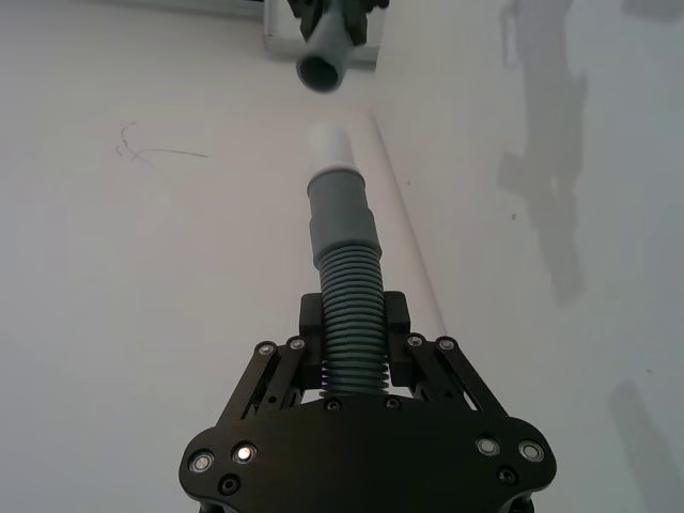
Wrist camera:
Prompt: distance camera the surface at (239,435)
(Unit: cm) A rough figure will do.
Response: Roughly 11 centimeters from the viewpoint.

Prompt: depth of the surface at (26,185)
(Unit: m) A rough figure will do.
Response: It's 0.50 meters away.

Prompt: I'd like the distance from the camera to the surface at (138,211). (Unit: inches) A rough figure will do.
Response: 21 inches.

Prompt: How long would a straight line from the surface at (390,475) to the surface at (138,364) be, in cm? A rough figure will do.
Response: About 40 centimeters.

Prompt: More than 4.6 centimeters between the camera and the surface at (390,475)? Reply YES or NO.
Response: YES.

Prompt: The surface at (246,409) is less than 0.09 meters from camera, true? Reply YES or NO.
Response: NO.

